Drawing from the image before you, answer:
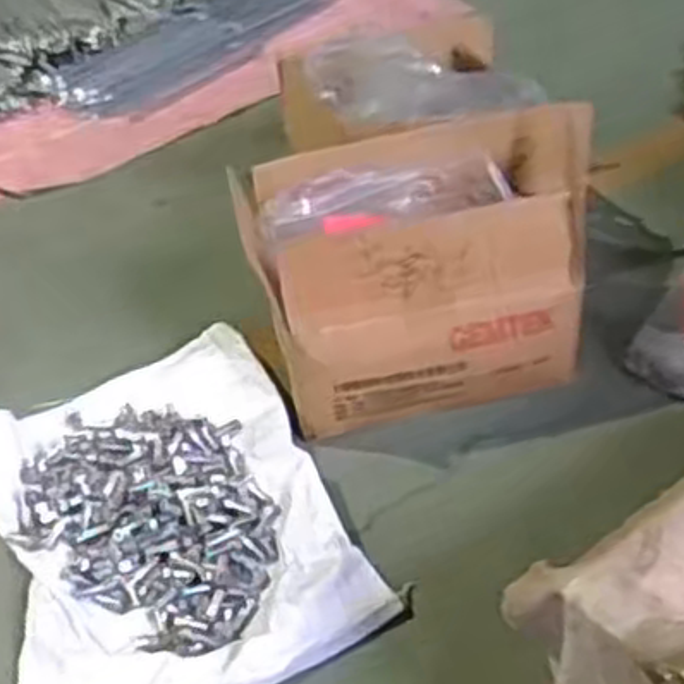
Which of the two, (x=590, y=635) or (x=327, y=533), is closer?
(x=590, y=635)

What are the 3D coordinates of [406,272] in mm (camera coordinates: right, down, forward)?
(72, -77, 1194)

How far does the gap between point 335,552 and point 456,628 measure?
6.06 inches

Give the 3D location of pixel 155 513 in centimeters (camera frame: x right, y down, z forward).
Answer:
(-20.4, 18.8, 119.3)

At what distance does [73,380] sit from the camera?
1561 millimetres

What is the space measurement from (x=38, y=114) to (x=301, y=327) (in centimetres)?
122.4

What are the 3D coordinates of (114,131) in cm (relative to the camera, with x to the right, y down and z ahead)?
(-44.4, -41.2, 215.3)

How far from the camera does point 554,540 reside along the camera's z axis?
102.1cm

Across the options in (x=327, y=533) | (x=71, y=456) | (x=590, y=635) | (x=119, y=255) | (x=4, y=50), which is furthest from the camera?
(x=4, y=50)

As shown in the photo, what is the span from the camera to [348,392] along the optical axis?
1275mm

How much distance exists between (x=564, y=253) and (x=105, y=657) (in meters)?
0.663

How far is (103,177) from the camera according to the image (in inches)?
74.21

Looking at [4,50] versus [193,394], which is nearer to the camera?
[193,394]

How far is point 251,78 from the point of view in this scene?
2.242 metres

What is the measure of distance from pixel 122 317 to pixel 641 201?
89.2cm

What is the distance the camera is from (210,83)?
2260mm

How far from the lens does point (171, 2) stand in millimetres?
2476

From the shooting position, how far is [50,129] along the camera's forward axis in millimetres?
2165

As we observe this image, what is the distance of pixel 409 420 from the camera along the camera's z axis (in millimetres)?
1305

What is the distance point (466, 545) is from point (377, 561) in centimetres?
10.7

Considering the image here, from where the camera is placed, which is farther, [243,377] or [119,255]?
[119,255]

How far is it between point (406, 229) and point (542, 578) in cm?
51.9

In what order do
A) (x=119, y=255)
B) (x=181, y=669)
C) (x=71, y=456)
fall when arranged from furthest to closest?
(x=119, y=255) → (x=71, y=456) → (x=181, y=669)
